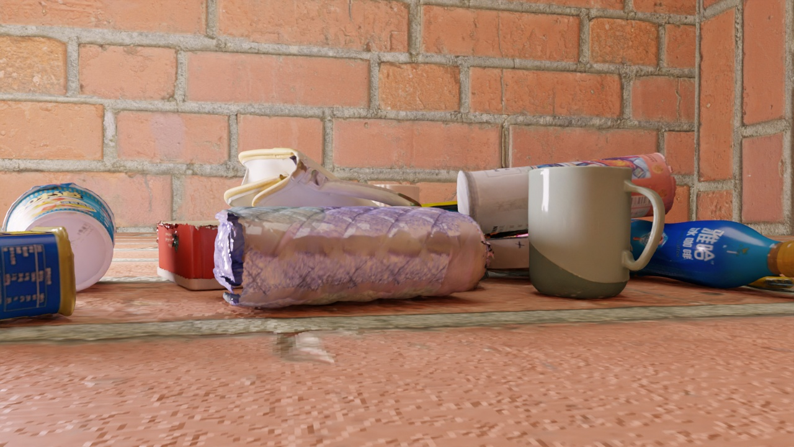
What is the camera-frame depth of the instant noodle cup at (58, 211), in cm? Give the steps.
Edges: (18, 196), (108, 269)
Real size parallel to the image plane ≈ 10.4 cm
Apparent size = √((108 - 18)² + (269 - 196)²) = 116 px
Focal length ≈ 570 px
Depth = focal length × real size / apparent size = 570 × 10.4 / 116 = 51.1 cm
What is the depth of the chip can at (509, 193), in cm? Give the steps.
Edges: (457, 204), (675, 184)
Real size parallel to the image plane ≈ 23.3 cm
Apparent size = √((675 - 457)² + (204 - 184)²) = 219 px
Depth = focal length × real size / apparent size = 570 × 23.3 / 219 = 60.6 cm
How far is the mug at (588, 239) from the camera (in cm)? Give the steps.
Edges: (528, 232), (663, 232)
Real size parallel to the image plane ≈ 11.3 cm
Apparent size = 663 - 528 = 135 px
Depth = focal length × real size / apparent size = 570 × 11.3 / 135 = 47.7 cm
